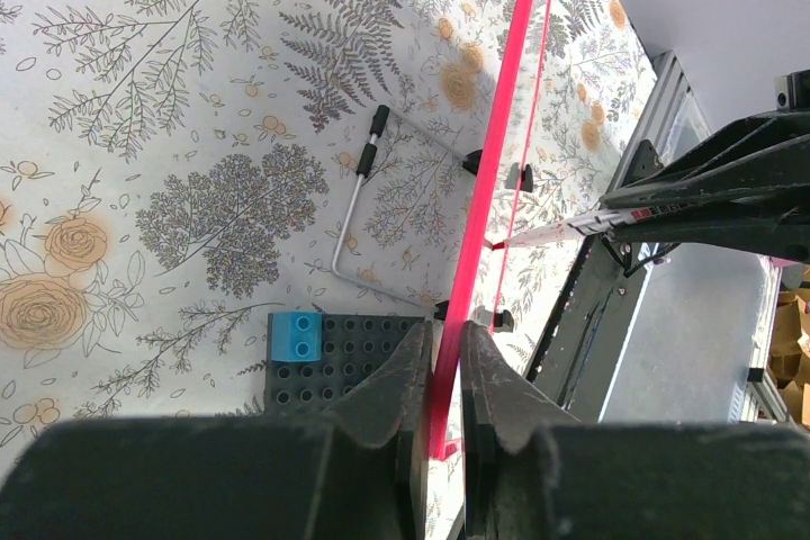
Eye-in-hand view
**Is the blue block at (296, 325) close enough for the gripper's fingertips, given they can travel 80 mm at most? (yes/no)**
No.

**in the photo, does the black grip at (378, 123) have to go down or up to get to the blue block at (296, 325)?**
down

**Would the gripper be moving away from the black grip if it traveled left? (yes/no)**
No.

